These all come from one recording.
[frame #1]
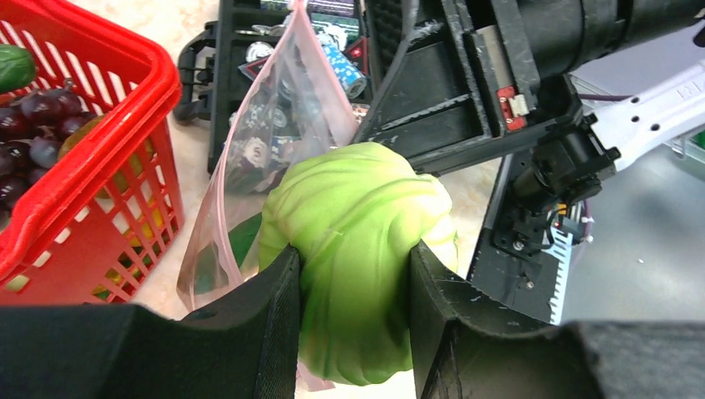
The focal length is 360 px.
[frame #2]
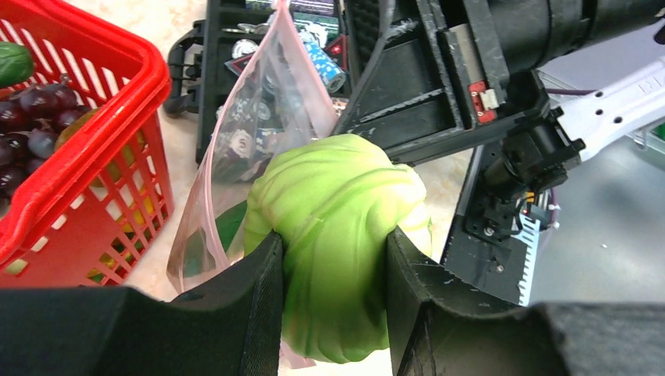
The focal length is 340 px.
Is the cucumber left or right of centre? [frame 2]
left
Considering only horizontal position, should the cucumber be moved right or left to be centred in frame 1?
right
